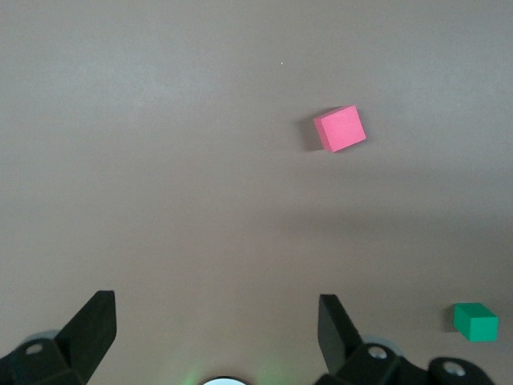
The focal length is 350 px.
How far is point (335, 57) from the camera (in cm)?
59.5
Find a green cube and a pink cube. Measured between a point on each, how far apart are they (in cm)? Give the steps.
Green cube: at (475, 322), depth ≈ 63.9 cm
Pink cube: at (340, 129), depth ≈ 56.4 cm
Offset in the image plane ≈ 44.3 cm
Depth offset = 63.9 - 56.4 = 7.5 cm
Straight-line distance = sqrt(offset in the image plane^2 + depth offset^2) = sqrt(44.3^2 + 7.5^2) = 44.9 cm
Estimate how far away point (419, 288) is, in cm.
67.1
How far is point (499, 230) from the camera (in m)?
0.646
